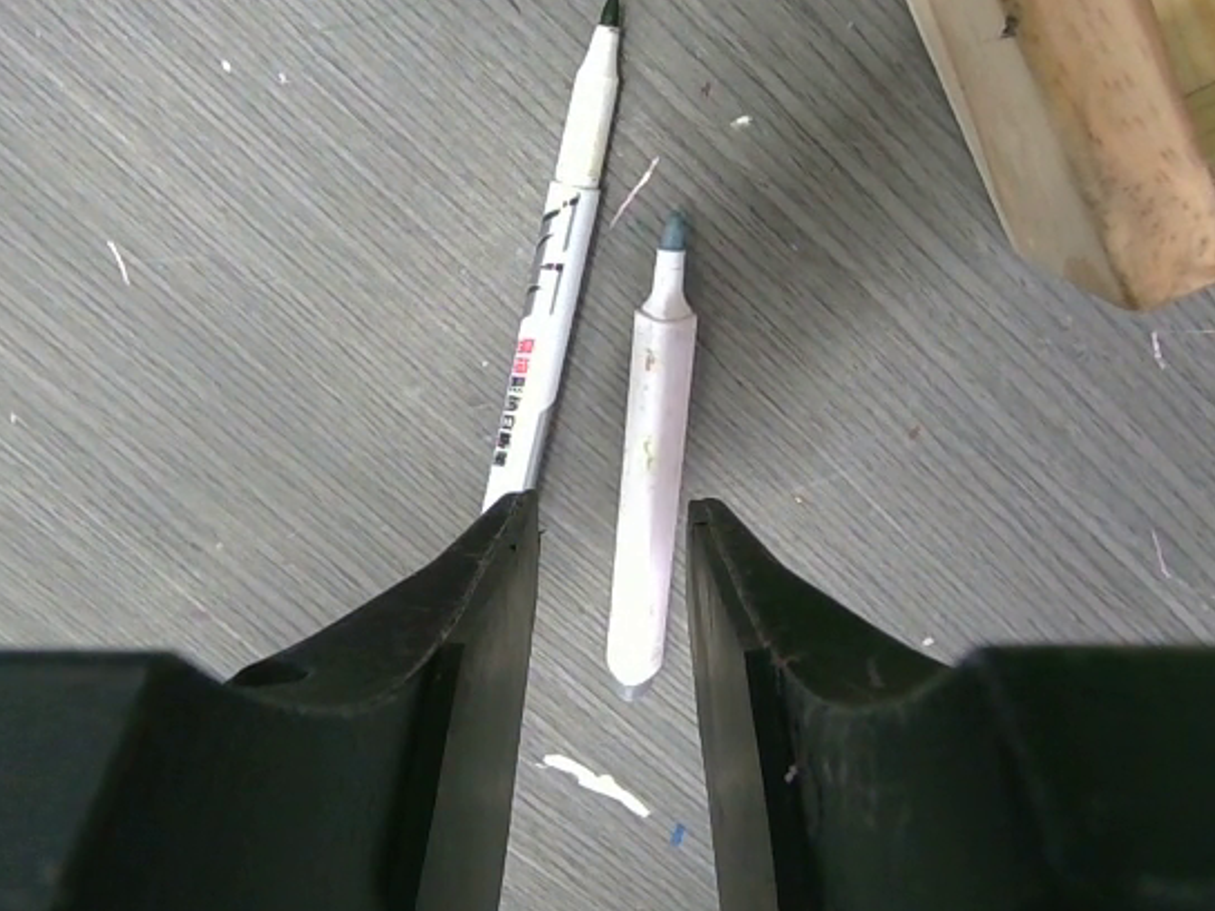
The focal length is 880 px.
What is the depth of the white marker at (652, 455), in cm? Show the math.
Physical size ≈ 1.2 cm
Edges: (624, 453), (682, 459)
Apparent size = sqrt((682 - 624)^2 + (459 - 453)^2) = 58 px
Depth = focal length * physical size / apparent size = 880 * 1.2 / 58 = 18.2 cm
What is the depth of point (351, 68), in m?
0.172
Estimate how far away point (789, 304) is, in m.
0.180
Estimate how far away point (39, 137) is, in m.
0.183
